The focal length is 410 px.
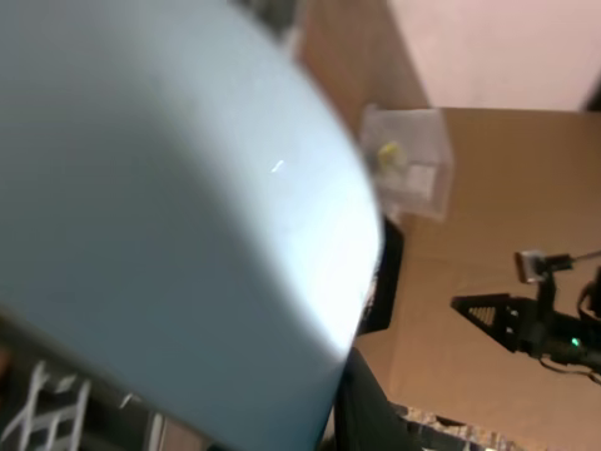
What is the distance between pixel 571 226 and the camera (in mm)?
960

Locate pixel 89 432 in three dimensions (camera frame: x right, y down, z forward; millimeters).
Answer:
(-113, 111, 219)

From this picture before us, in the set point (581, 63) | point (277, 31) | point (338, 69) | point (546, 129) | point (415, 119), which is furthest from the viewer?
point (546, 129)

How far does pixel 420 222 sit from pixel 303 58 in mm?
772

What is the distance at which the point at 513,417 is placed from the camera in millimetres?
970

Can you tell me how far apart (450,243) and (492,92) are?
388 millimetres

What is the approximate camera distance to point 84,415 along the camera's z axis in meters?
0.222

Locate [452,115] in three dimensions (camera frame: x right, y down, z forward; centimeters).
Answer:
(41.2, -29.7, 108.9)

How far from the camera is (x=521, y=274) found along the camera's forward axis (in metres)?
0.510

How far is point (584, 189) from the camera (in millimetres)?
956

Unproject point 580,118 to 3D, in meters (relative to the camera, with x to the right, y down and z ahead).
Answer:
(0.688, -0.263, 0.974)

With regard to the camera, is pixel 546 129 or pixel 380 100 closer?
pixel 380 100

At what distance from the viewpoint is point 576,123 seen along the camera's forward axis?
97.5 cm

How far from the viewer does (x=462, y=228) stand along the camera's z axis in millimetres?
1058

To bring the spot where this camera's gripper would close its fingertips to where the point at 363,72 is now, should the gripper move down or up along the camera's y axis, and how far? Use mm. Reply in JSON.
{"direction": "up", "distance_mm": 257}

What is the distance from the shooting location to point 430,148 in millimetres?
670

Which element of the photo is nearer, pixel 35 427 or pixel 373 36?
pixel 35 427

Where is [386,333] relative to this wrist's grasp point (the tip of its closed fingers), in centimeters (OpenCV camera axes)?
(20.8, 23.0, 88.9)

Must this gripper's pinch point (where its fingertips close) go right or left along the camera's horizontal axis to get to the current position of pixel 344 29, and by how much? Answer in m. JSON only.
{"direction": "right", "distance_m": 0.055}

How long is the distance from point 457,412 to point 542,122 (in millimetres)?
766

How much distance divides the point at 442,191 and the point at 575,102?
444 mm

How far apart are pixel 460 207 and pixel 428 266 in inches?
6.94

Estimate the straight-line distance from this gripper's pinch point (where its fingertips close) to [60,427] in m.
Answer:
0.184

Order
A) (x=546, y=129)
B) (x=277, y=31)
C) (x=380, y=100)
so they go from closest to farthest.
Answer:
(x=277, y=31), (x=380, y=100), (x=546, y=129)

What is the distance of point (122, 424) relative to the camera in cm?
21.3

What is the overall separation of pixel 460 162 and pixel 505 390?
1.925 feet
